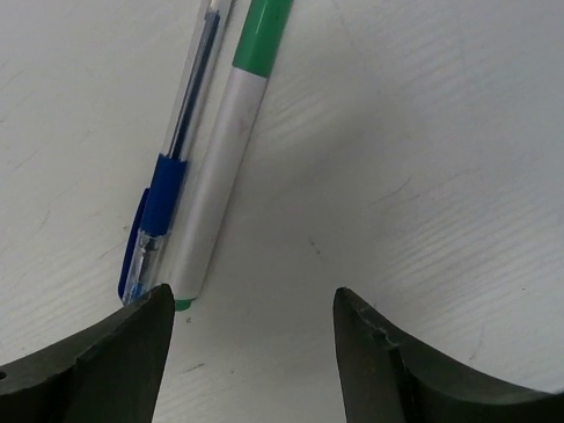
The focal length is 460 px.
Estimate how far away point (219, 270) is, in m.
0.18
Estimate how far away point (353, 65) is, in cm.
15.0
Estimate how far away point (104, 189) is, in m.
0.18
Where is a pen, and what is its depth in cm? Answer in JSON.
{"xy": [269, 9], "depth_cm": 14.2}
